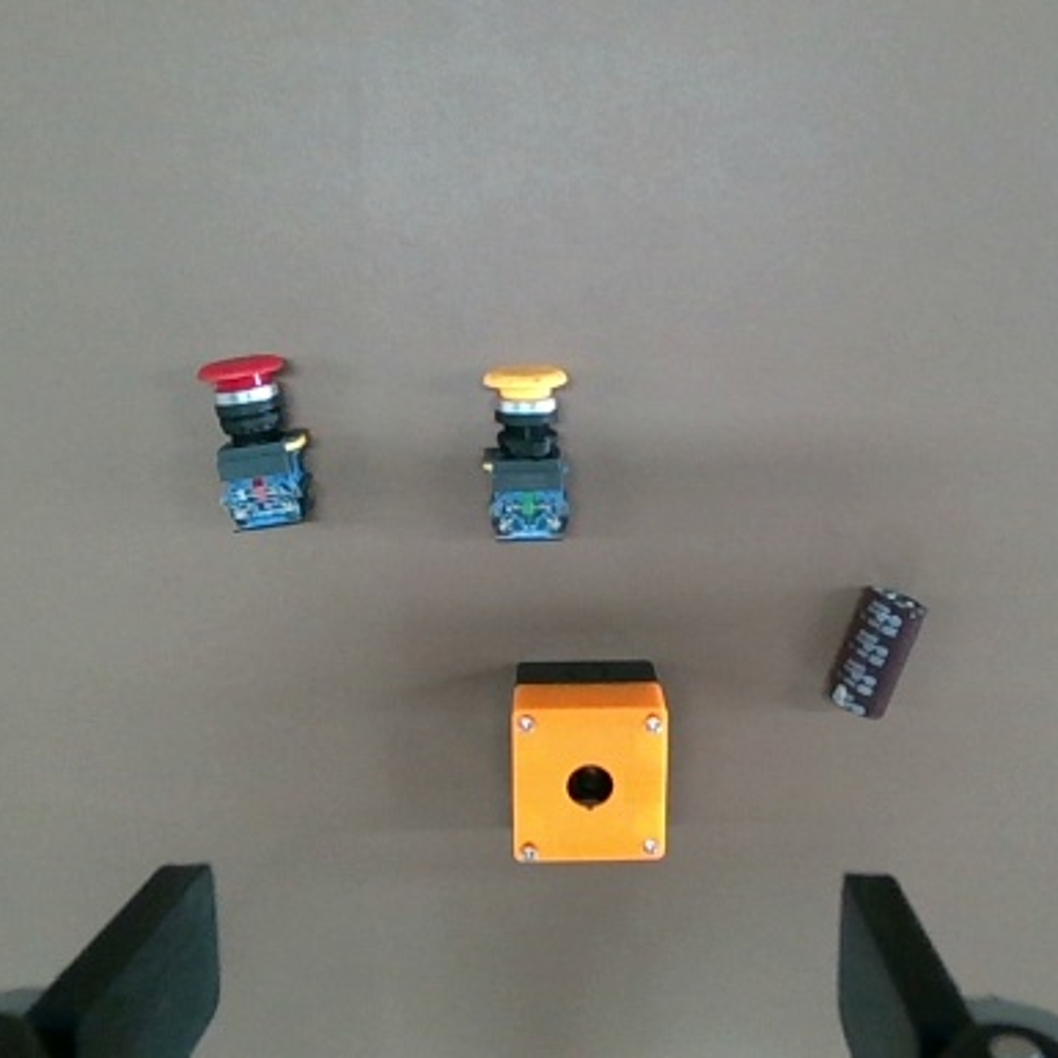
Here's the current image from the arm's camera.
Operator: Would the orange box make it through a 200 mm-wide passage?
Robot: Yes.
Operator: Depth reading at the orange box? A rough figure will do.
Robot: Around 489 mm.
